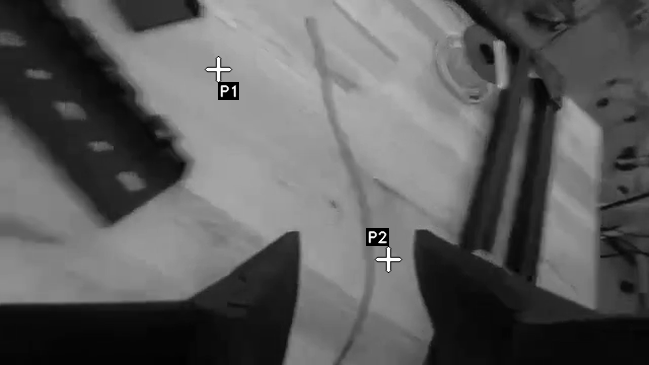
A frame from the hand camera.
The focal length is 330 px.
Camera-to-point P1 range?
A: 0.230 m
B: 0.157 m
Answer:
A: 0.230 m
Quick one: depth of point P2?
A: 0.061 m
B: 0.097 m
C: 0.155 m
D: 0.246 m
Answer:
D: 0.246 m
